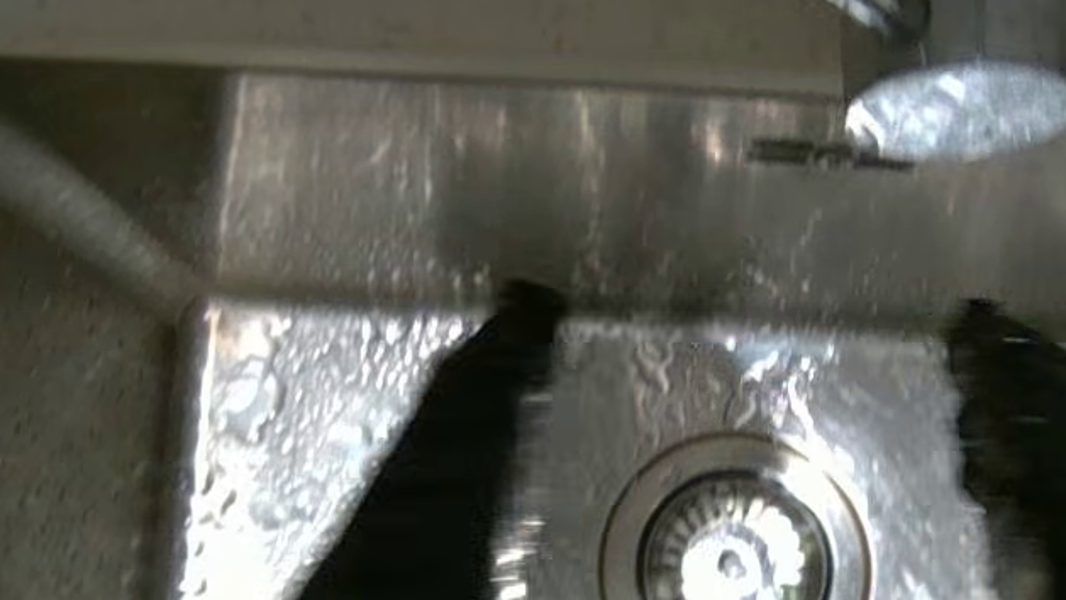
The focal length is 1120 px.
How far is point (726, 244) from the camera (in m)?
0.389
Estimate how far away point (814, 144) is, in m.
0.307
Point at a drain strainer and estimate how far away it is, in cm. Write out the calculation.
Pixel: (736, 543)
Edge pixels: (602, 570), (866, 570)
Size in pixels = 866 - 602 = 264 px
True size: about 11.1 cm
Depth = focal length * true size / size in pixels = 1120 * 11.1 / 264 = 47.1 cm
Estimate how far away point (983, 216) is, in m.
0.357
